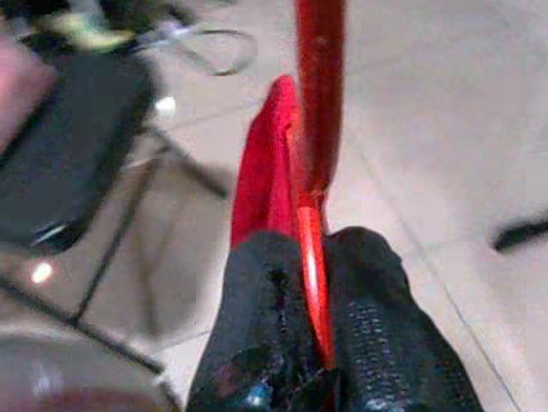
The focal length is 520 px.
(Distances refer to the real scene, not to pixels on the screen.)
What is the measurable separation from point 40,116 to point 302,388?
0.883 m

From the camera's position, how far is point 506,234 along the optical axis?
0.997 metres

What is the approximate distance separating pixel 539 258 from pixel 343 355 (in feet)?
3.407

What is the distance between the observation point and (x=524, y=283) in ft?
3.097

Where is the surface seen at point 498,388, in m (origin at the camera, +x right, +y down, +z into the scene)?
(0.366, 0.297, 0.835)

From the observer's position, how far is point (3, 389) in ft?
1.192

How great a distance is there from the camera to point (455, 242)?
1.012m

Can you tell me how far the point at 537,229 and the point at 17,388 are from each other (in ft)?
3.064

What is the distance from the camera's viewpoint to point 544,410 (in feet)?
2.649

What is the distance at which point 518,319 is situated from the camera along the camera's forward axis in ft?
2.960

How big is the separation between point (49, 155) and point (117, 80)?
0.572ft

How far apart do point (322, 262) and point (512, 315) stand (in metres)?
0.949

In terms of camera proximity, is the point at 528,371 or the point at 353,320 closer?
the point at 353,320

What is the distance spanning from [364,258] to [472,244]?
1.004m

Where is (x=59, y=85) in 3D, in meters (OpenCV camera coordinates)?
(-0.360, -0.201, 0.880)

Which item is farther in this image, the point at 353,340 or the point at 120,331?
the point at 120,331

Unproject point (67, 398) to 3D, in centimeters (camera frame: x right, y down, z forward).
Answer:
(-16.3, 15.2, 40.9)

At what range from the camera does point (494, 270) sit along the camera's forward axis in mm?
968

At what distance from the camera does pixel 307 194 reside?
0.084 meters

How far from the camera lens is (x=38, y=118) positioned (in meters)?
0.840
